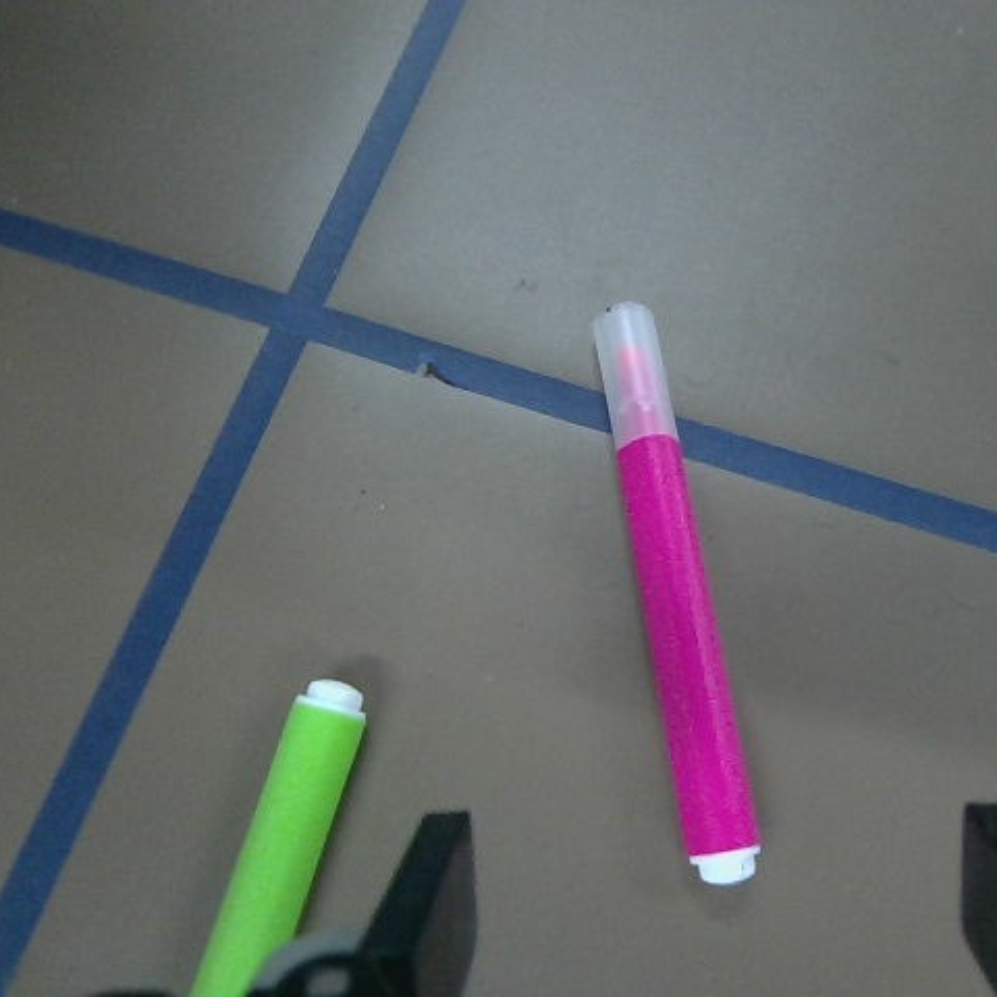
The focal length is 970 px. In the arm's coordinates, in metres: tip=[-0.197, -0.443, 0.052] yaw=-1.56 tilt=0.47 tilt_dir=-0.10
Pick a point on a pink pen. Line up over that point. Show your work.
Pink pen: pixel (713, 790)
Spot straight below the gripper: (688, 848)
Gap right in the image ≈ 0.006 m
Gap up in the image ≈ 0.011 m
Image right, in the arm's axes = (cos(yaw), sin(yaw)) = (cos(-1.56), sin(-1.56)) = (0.011, -1.000)
Image up, in the arm's axes = (-sin(yaw), cos(yaw)) = (1.000, 0.011)
Move = gap right × image right + gap up × image up = 0.006 × (0.011, -1.000) + 0.011 × (1.000, 0.011) = (0.011, -0.006) m
New position = tip + move = (-0.197, -0.443) + (0.011, -0.006) = (-0.186, -0.449) m
Distance to move = √(0.011² + (-0.006)²) = 0.013 m
Lined up before the move (within 0.02 m)? 0.013 < 0.02, so yes
